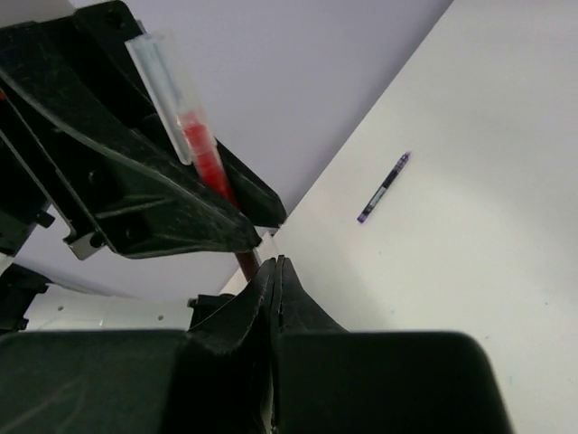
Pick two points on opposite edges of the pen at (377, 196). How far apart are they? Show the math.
Real span ≈ 11.7 cm
Edges: (359, 222), (409, 151)
Apparent span = sqrt((409 - 359)^2 + (222 - 151)^2) = 87 px
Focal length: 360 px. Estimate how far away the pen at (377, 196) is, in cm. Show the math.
Depth = focal length * real span / apparent span = 360 * 11.7 / 87 = 48.4 cm
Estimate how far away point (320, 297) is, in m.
0.50
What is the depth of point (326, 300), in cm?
48.4
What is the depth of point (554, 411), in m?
0.24
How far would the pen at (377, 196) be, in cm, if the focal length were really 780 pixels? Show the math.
Depth = focal length * real span / apparent span = 780 * 11.7 / 87 = 104.9 cm
